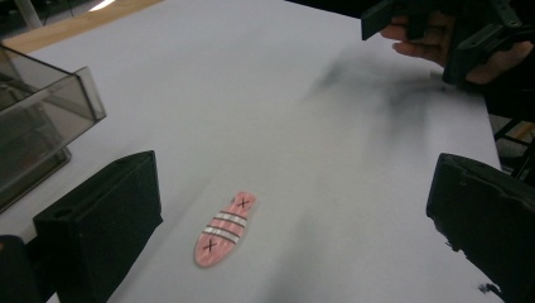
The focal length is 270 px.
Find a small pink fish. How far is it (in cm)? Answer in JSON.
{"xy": [223, 231], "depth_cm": 18.3}
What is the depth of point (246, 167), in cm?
22.4
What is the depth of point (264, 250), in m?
0.177
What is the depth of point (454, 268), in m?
0.180
